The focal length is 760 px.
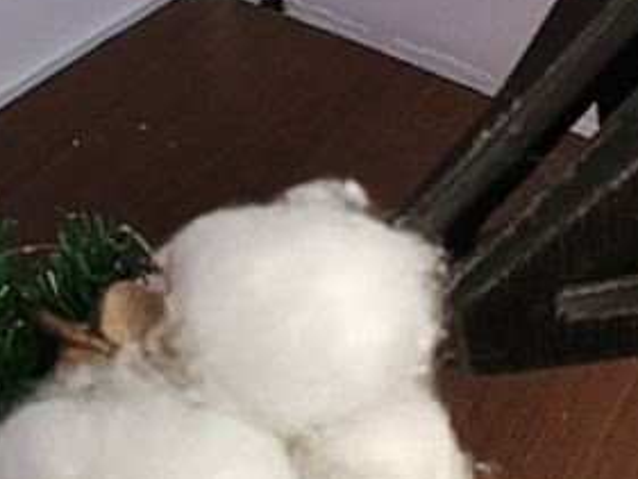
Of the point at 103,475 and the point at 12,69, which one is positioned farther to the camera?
the point at 12,69

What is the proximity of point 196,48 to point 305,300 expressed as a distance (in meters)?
0.660

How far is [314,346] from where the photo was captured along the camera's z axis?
8.8 cm

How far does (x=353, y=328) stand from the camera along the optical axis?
0.089 meters

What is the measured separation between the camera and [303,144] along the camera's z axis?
618 mm

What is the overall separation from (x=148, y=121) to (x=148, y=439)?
57.8cm

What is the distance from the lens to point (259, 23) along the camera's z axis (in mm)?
743

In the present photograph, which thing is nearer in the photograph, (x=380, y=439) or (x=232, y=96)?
(x=380, y=439)

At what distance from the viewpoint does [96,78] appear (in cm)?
67.4

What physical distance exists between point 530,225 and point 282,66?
61.4cm

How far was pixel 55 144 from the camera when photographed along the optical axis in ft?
2.003

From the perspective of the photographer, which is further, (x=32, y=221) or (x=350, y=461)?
(x=32, y=221)

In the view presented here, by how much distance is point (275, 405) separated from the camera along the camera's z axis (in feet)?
0.287

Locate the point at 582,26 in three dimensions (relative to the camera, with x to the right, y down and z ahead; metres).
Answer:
(0.044, -0.034, 0.118)

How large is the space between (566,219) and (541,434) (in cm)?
37.9

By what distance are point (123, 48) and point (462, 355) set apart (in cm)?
67.4

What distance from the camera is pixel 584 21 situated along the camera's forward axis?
0.119 m

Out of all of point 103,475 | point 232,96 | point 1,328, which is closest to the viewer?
point 103,475

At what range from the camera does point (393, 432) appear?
0.094 meters

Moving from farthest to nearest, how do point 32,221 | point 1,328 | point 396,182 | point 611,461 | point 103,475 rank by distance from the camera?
point 396,182 > point 32,221 > point 611,461 > point 1,328 > point 103,475

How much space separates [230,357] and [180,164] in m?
0.523

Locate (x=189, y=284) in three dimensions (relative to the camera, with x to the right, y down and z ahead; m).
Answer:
(-0.015, 0.005, 0.090)

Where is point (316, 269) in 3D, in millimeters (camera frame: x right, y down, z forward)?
(0, 3, 91)
